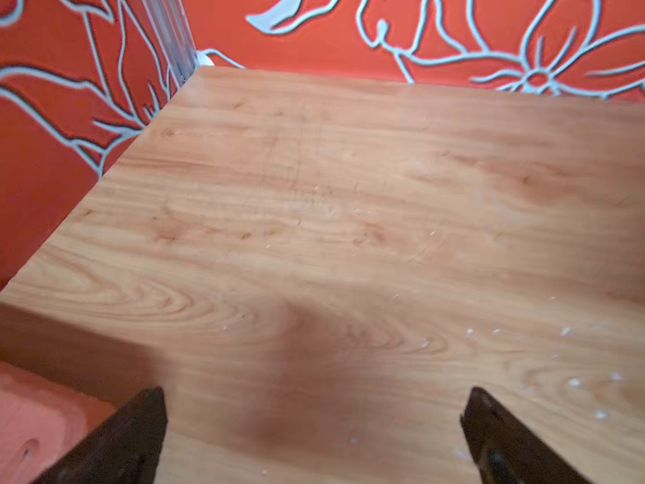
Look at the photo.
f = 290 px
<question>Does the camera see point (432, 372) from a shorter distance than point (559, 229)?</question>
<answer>yep</answer>
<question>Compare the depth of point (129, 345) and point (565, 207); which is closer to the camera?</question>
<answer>point (129, 345)</answer>
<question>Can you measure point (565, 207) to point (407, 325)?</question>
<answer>186 millimeters</answer>
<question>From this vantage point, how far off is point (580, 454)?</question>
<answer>165 millimeters</answer>
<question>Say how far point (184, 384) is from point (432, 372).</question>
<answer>160 millimeters</answer>
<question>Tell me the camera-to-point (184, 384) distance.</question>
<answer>189 millimeters</answer>
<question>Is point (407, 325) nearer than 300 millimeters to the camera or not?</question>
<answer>yep</answer>
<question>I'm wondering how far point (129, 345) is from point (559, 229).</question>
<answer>348 millimeters</answer>
